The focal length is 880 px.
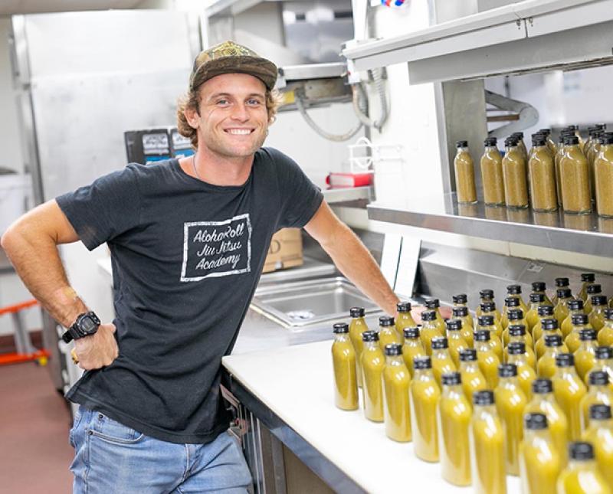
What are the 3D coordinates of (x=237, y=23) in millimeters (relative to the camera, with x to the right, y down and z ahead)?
(-407, -1312, 5168)

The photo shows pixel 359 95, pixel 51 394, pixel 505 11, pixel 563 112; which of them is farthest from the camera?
pixel 51 394

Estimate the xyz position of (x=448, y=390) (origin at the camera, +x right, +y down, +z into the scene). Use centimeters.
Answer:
(28, 28, 175)

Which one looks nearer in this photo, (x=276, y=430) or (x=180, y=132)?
(x=276, y=430)

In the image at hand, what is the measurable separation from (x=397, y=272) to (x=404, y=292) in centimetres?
14

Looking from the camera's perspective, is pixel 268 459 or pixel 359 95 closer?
pixel 268 459

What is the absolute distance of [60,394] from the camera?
6699 millimetres

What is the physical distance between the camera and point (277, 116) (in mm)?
5230

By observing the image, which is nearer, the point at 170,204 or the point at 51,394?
the point at 170,204

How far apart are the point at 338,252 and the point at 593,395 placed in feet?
5.03

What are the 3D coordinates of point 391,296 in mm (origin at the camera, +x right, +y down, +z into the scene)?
(294, 169, 3031)

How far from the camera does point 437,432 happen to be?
186cm

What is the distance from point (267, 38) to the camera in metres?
5.03

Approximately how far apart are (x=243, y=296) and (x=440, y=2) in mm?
1046

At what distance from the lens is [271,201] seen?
2816mm

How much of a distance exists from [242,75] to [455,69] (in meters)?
0.67

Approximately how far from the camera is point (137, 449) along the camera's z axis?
2.60 m

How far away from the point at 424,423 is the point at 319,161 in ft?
12.0

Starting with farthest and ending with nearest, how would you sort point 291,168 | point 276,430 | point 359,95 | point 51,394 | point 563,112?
point 51,394, point 563,112, point 359,95, point 291,168, point 276,430

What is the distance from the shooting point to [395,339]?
2.26 meters

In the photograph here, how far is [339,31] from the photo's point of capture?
16.1ft

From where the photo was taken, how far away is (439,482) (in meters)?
1.78

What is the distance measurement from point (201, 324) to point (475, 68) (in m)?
1.09
